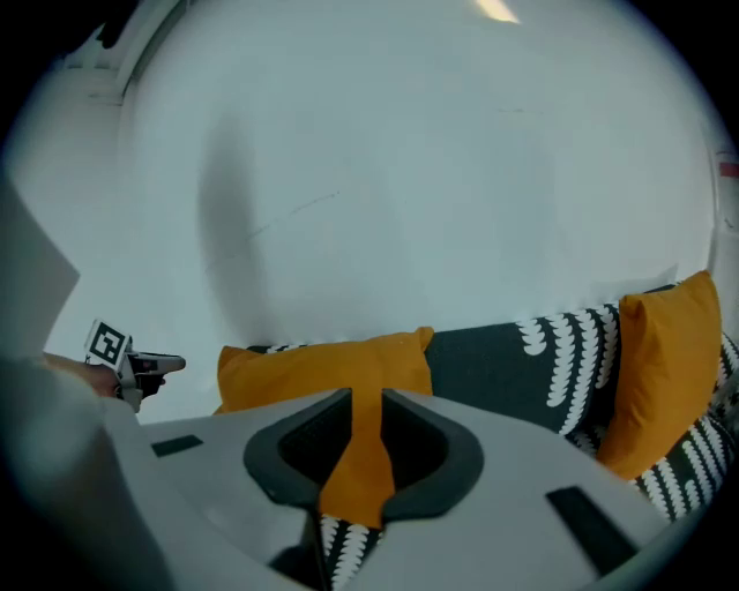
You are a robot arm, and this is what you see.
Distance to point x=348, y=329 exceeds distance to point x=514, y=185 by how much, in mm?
My estimate is 177 mm.
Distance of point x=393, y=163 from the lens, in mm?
Somewhere near 223 mm.
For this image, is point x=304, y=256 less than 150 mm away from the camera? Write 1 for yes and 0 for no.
0
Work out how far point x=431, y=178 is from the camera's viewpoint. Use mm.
It's about 221 mm away.
